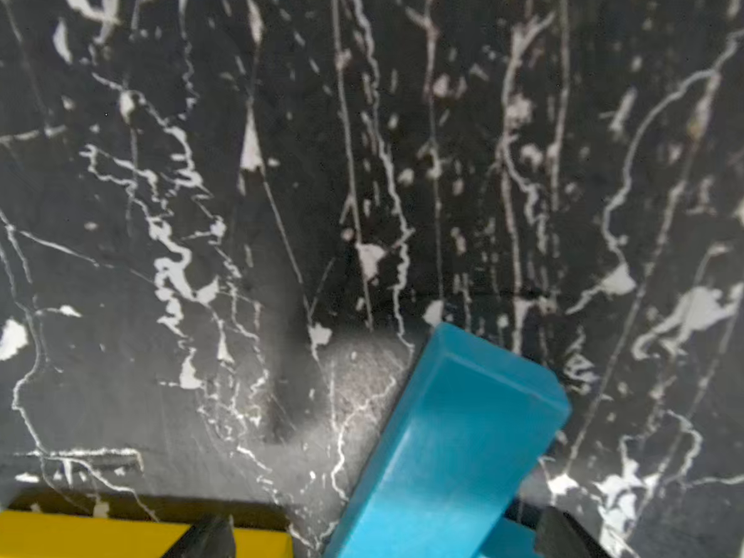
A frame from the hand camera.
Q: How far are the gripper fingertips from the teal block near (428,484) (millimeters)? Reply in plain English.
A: Straight-line range from the fingertips to the teal block near (428,484): 13 mm.
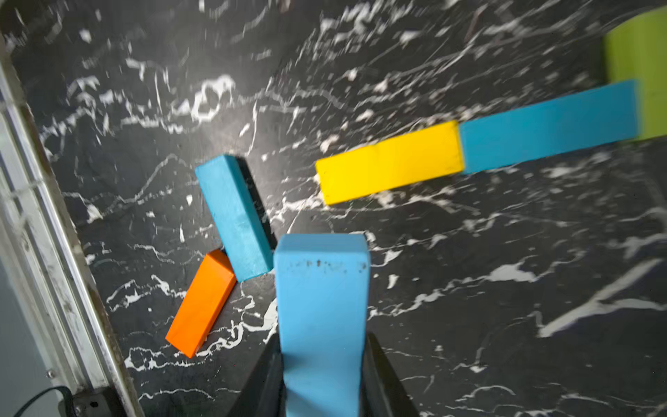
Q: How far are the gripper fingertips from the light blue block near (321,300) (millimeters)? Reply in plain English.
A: Straight-line range from the fingertips to the light blue block near (321,300): 40 mm.
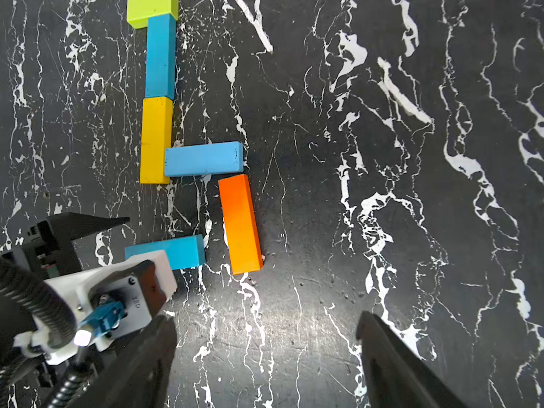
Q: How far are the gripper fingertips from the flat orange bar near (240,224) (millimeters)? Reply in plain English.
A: Straight-line range from the fingertips to the flat orange bar near (240,224): 163 mm.
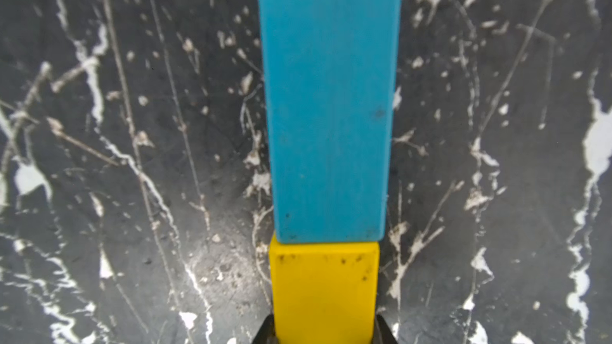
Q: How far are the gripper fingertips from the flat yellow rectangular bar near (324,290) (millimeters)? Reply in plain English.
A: Straight-line range from the fingertips to the flat yellow rectangular bar near (324,290): 31 mm.
